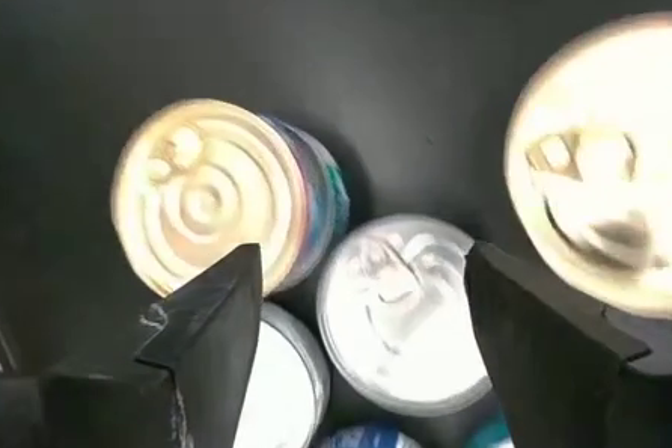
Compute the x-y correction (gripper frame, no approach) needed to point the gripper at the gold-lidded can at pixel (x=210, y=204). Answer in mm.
58 mm to the left / 22 mm down

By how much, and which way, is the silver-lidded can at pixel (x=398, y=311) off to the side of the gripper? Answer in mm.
21 mm to the right

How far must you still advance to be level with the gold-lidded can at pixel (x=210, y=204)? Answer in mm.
Roughly 89 mm

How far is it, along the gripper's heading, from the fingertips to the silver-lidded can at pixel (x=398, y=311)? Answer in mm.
Roughly 88 mm

